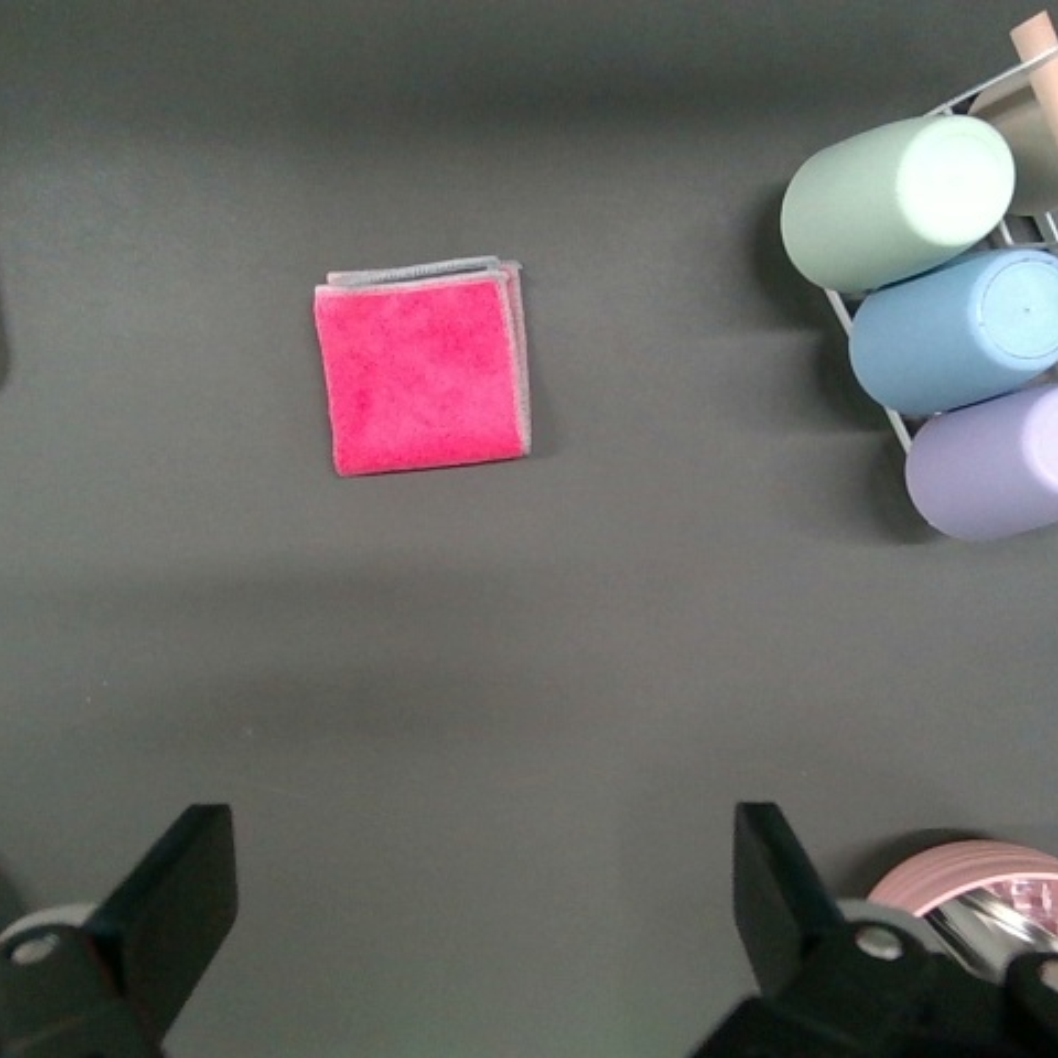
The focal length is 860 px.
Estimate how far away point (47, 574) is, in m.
0.57
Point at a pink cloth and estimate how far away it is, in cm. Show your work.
Position in the image: (422, 353)
Opposite edges: (326, 377), (526, 355)
Span in pixels = √((526 − 326)² + (377 − 355)²) = 201 px
True span ≈ 12.2 cm
Depth = focal length × true span / span in pixels = 860 × 12.2 / 201 = 52.2 cm
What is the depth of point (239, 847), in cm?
60.6
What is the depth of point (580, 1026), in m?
0.63
